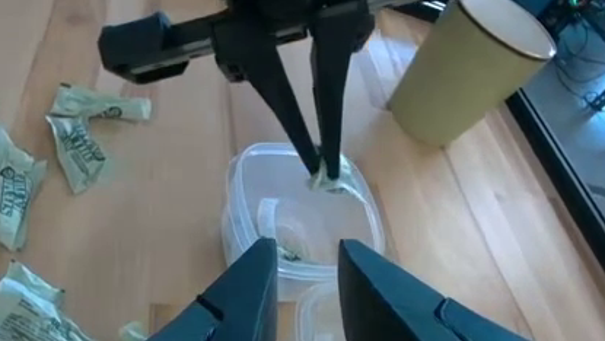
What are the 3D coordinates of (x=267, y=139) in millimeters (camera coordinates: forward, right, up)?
(365, -27, 24)

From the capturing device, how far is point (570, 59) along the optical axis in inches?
132.10

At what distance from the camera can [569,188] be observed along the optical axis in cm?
48.9

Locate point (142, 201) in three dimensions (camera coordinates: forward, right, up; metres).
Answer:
(0.281, -0.097, -0.019)

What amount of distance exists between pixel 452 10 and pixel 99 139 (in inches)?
11.33

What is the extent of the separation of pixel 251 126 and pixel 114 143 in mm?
106

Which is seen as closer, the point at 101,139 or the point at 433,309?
the point at 433,309

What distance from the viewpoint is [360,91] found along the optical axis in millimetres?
463

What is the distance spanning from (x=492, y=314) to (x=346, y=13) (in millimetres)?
245

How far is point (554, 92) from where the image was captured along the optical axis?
2.918 m

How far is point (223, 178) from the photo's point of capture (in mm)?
321

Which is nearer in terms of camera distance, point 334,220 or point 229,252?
point 229,252

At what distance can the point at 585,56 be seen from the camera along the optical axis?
3.341m

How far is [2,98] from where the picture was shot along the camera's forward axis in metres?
0.283

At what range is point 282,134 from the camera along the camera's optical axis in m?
0.374

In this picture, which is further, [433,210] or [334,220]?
[433,210]

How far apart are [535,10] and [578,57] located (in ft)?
1.450

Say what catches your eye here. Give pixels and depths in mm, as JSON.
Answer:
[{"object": "bins", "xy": [465, 63], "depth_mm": 392}]
